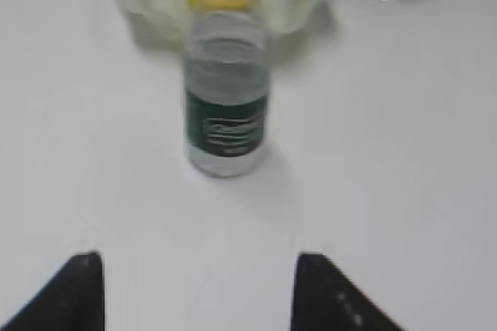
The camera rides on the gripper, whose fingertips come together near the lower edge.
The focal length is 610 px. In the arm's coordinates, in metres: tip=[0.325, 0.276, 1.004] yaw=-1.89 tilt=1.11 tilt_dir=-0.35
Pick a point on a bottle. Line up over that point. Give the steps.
Bottle: pixel (224, 61)
Going straight down, the gripper lands: below the picture
Gap right in the picture ≈ 0.028 m
Gap up in the picture ≈ 0.228 m
Picture right, in the arm's axes = (cos(yaw), sin(yaw)) = (cos(-1.89), sin(-1.89)) = (-0.314, -0.949)
Picture up, in the arm's axes = (-sin(yaw), cos(yaw)) = (0.949, -0.314)
Move = gap right · picture right + gap up · picture up = 0.028 · (-0.314, -0.949) + 0.228 · (0.949, -0.314) = (0.208, -0.098) m
New position = tip + move = (0.325, 0.276) + (0.208, -0.098) = (0.533, 0.178) m
Length of the move = √(0.208² + (-0.098)²) = 0.230 m
Already lined up (within 0.02 m)? 0.230 ≥ 0.02, so no
